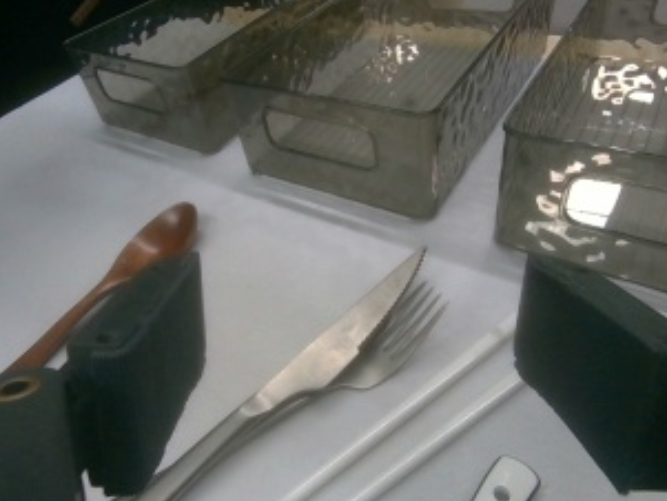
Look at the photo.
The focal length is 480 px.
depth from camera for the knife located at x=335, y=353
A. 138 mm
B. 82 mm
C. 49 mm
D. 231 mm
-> D. 231 mm
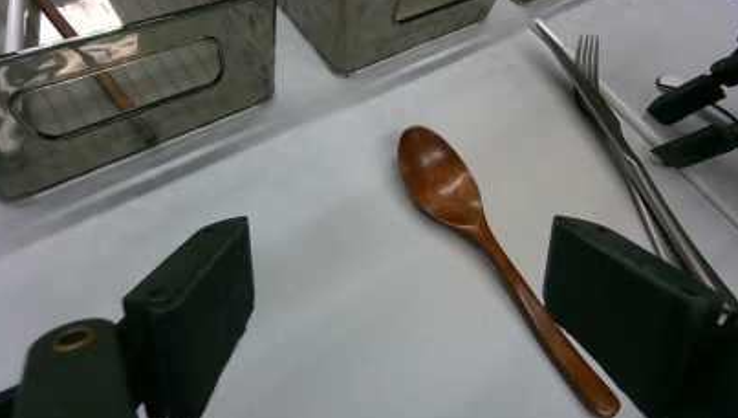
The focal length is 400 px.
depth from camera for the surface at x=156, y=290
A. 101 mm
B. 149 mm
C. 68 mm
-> C. 68 mm
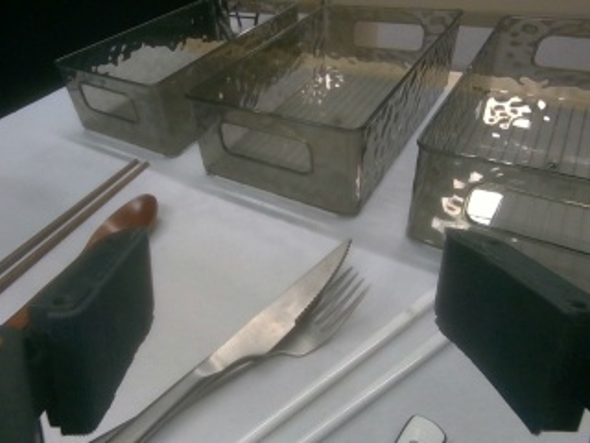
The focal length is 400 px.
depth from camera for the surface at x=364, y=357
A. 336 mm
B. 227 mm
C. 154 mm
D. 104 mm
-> B. 227 mm
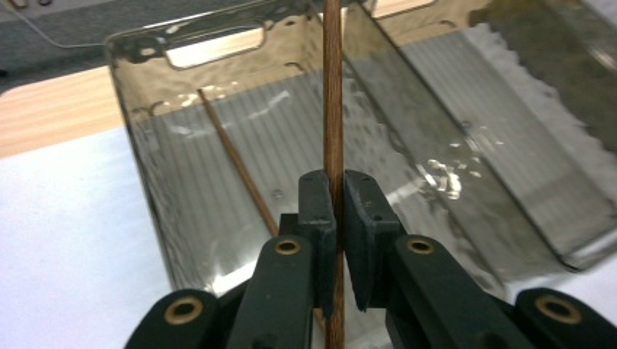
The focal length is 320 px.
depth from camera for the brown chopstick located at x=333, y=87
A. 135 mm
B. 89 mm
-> B. 89 mm
